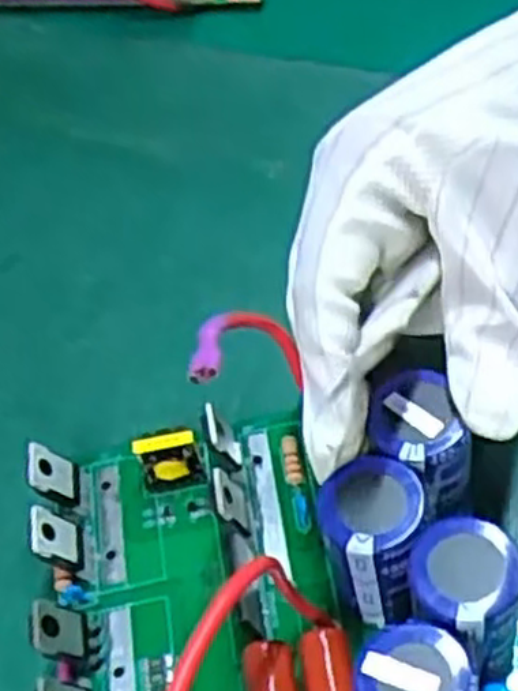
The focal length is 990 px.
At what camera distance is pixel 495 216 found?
267 millimetres

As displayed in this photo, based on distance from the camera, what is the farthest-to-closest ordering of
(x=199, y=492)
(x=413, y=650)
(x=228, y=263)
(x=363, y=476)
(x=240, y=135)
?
(x=240, y=135) → (x=228, y=263) → (x=199, y=492) → (x=363, y=476) → (x=413, y=650)

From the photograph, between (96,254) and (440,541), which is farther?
(96,254)

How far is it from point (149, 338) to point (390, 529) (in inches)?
6.07

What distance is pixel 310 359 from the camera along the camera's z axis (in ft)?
0.897

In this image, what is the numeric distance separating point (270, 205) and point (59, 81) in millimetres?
129

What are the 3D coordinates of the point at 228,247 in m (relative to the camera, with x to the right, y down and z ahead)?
(-0.011, -0.039, 0.408)

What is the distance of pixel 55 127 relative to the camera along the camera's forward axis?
461mm

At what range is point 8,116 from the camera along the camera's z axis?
466mm

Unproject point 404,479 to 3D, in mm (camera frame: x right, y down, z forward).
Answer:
(39, 36, 262)

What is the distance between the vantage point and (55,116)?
1.527ft

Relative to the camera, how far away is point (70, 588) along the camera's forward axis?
12.31 inches

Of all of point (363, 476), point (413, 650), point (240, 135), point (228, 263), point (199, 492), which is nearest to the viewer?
point (413, 650)

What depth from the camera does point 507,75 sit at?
0.898 feet

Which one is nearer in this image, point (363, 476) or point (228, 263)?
point (363, 476)

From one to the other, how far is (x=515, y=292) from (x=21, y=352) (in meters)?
0.197

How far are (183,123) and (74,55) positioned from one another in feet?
0.250

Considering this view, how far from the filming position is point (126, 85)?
473mm

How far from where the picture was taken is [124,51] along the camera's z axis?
1.600 feet

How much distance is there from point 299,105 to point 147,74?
0.238ft

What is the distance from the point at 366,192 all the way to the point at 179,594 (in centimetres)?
13.6

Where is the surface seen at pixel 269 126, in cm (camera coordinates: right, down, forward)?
(0.6, -9.6, 45.1)

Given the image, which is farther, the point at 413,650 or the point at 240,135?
the point at 240,135
